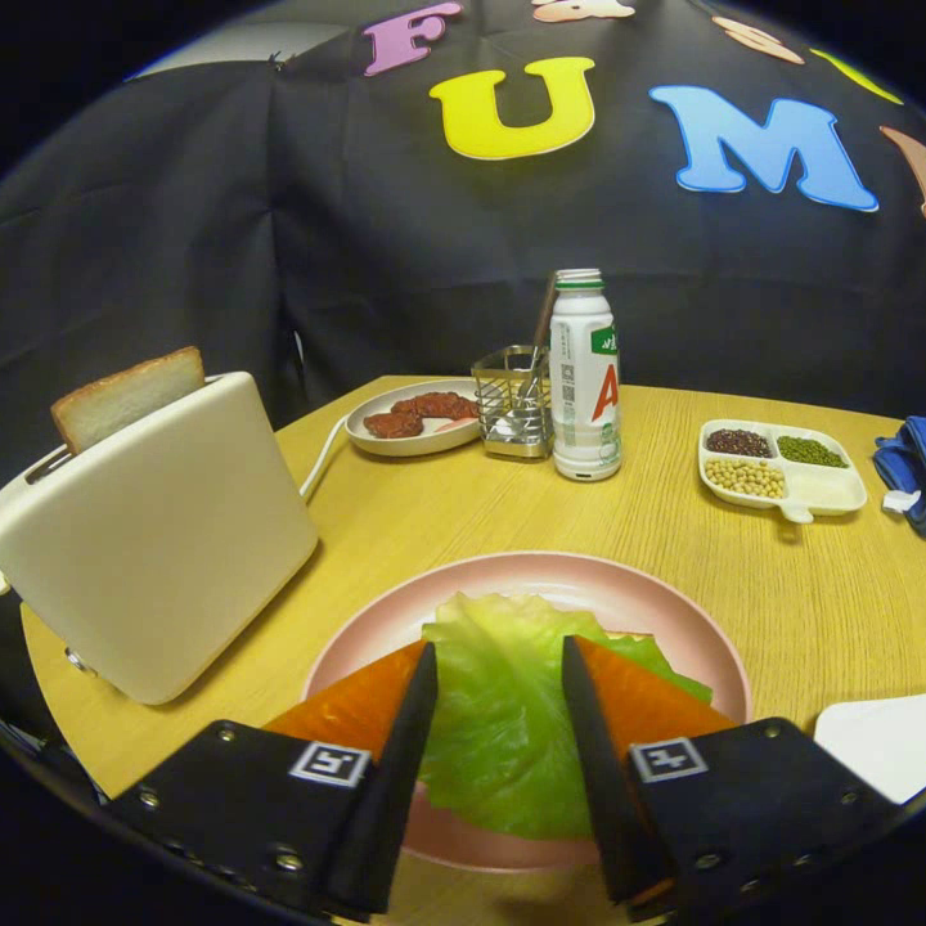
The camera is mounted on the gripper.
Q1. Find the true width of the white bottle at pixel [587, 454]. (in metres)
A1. around 0.05 metres

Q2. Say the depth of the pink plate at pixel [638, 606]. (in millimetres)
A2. around 210 millimetres

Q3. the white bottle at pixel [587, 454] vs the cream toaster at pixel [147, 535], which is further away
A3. the white bottle

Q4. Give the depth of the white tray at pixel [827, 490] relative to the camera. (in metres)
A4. around 0.28 metres

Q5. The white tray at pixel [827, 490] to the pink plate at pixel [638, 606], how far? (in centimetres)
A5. around 23 centimetres

